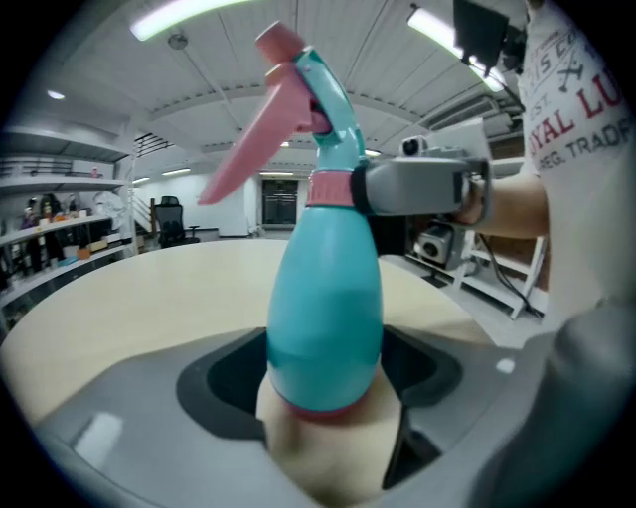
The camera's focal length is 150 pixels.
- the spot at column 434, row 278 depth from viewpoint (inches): 89.1
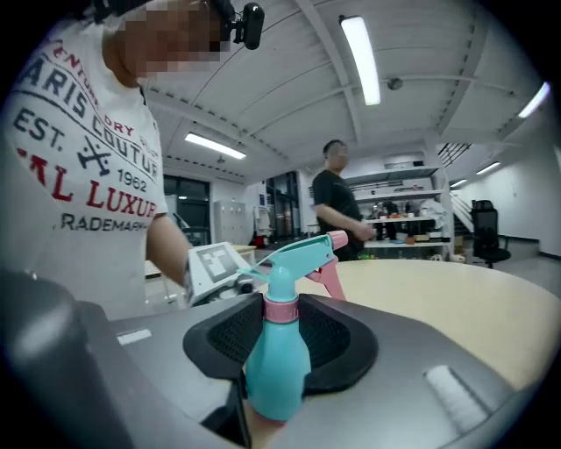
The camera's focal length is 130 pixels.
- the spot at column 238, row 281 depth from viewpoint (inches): 6.5
